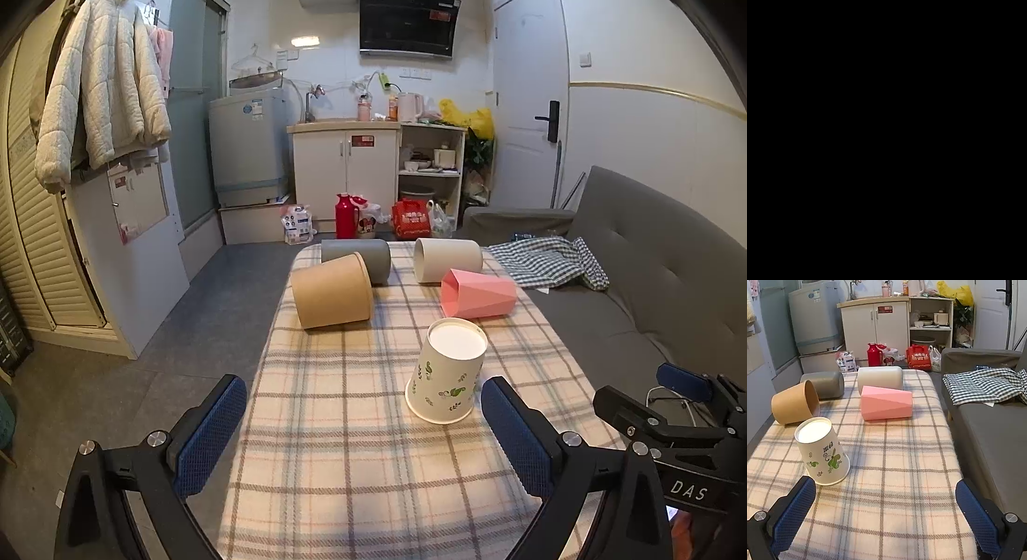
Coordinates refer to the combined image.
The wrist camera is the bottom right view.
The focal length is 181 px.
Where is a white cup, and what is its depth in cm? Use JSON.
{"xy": [880, 379], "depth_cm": 39.7}
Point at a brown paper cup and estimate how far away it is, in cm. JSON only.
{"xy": [794, 405], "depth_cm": 32.9}
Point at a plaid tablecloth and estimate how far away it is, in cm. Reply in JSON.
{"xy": [887, 495], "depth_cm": 23.4}
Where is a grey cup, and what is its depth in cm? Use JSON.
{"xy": [824, 384], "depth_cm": 41.0}
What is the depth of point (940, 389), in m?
1.509
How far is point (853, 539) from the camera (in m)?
0.186
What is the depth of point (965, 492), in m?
0.093
